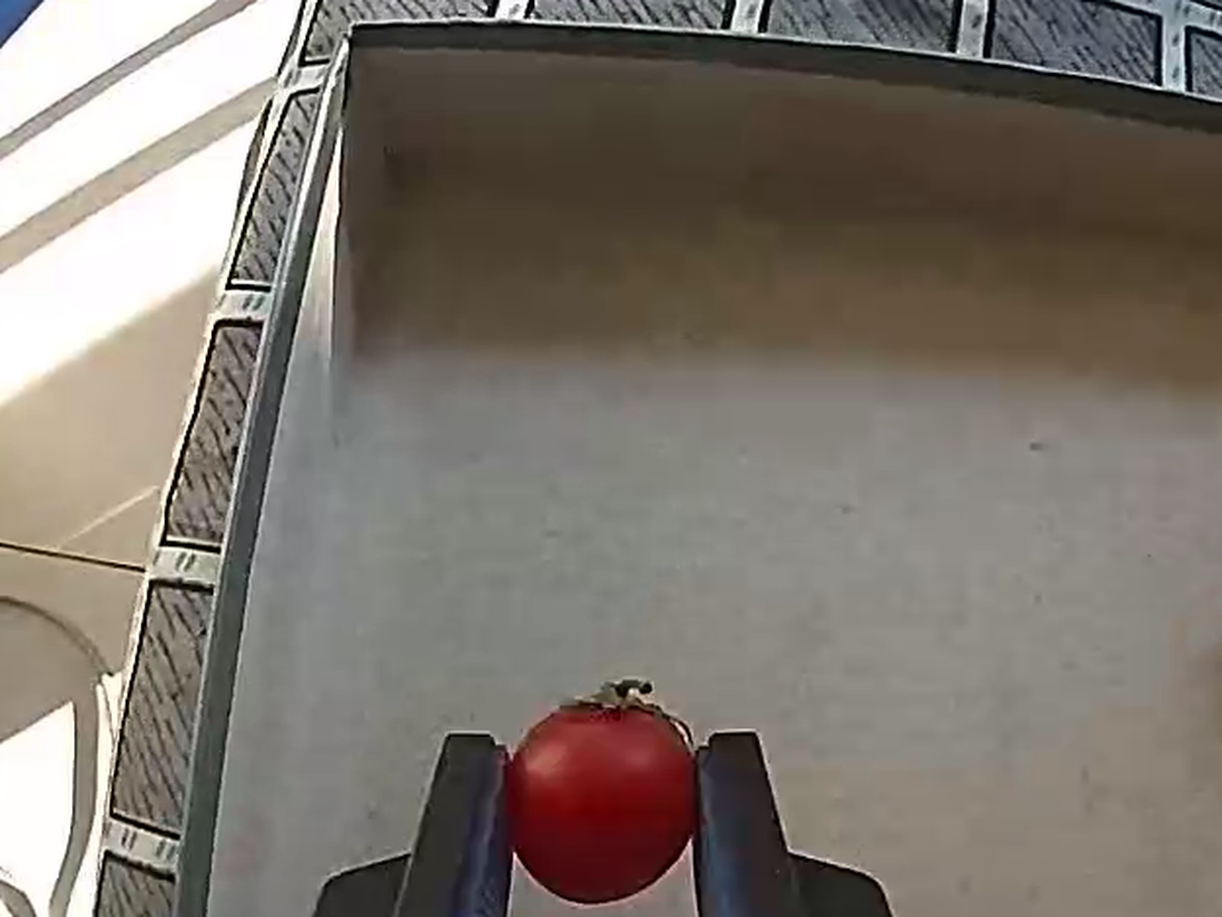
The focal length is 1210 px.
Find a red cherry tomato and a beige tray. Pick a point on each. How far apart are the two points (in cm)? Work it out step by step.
Red cherry tomato: pixel (604, 810), depth ≈ 11.3 cm
Beige tray: pixel (986, 144), depth ≈ 17.1 cm
Gap across the image ≈ 9.9 cm
Depth gap = 17.1 - 11.3 = 5.8 cm
Straight-line distance = √(gap across the image² + depth gap²) = √(9.9² + 5.8²) = 11.5 cm
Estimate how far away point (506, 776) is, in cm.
11.6
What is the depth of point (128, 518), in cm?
75.6
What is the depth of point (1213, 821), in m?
0.157
